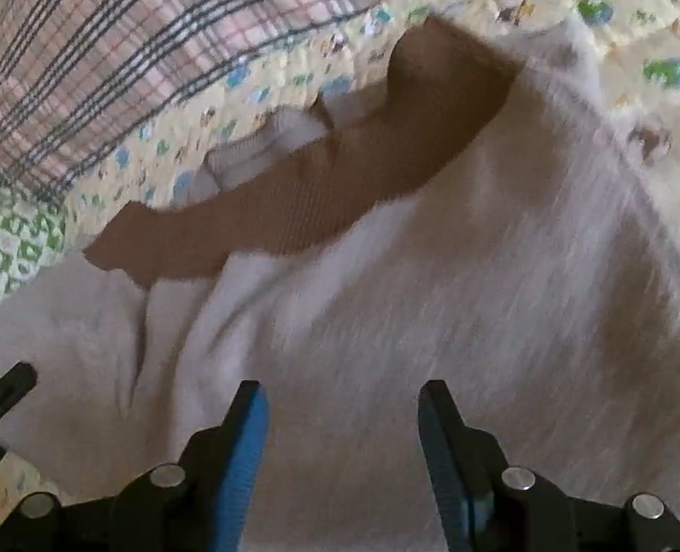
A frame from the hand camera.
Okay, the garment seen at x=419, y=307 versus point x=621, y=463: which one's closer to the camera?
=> Point x=621, y=463.
